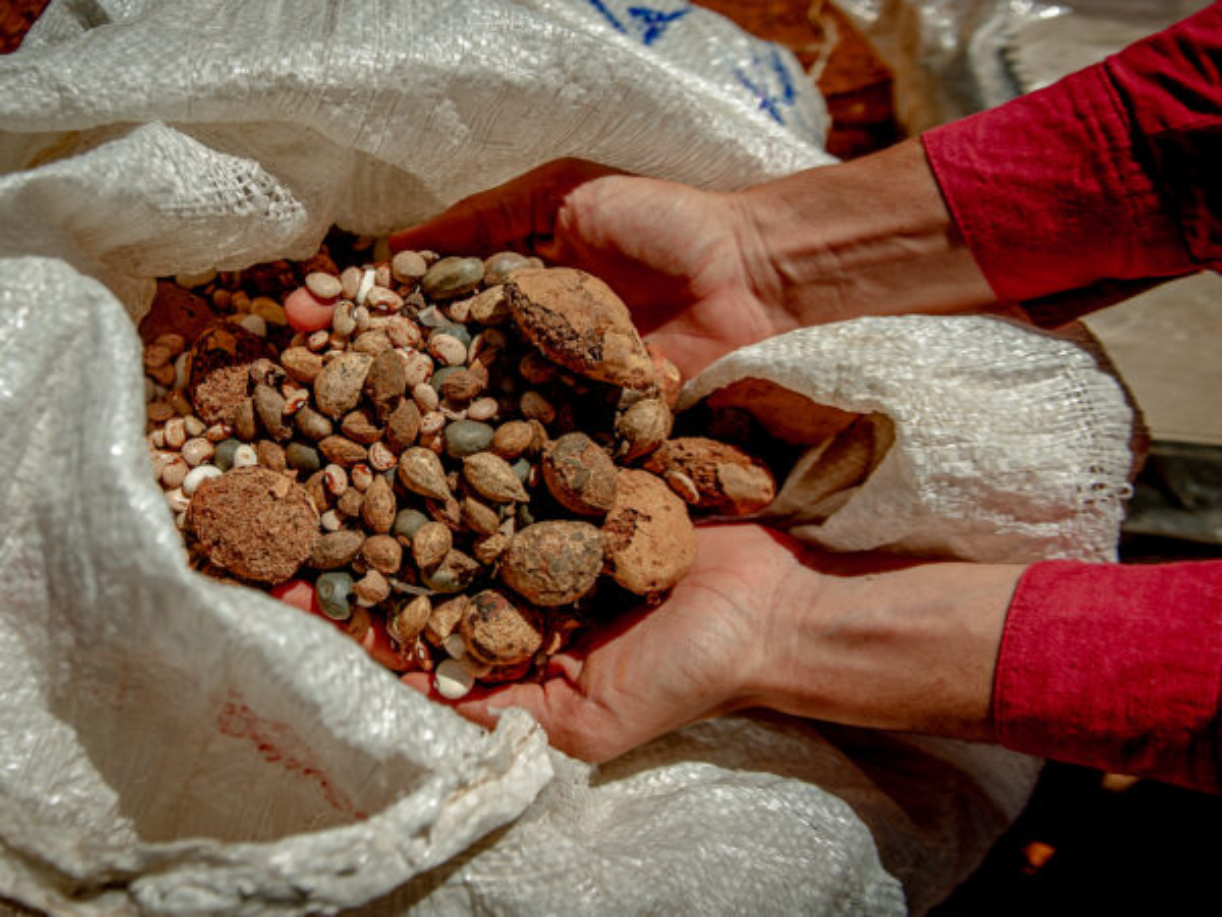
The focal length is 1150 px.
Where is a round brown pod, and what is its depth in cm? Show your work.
Position in the image: (552, 561)
Endpoints: (502, 575), (601, 549)
Span in the image = √((601 − 502)² + (575 − 549)²) = 102 px
Physical span ≈ 3.8 cm
Distance from the camera = focal length × physical span / span in the image = 1150 × 3.8 / 102 = 42.8 cm
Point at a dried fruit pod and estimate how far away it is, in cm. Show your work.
Position in the image: (579, 325)
Endpoints: (514, 274), (652, 382)
Span in the image = √((652 − 514)² + (382 − 274)²) = 175 px
Physical span ≈ 6.7 cm
Distance from the camera = focal length × physical span / span in the image = 1150 × 6.7 / 175 = 44.0 cm
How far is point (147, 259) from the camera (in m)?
0.444
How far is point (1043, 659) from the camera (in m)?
0.409
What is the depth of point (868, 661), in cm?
44.9
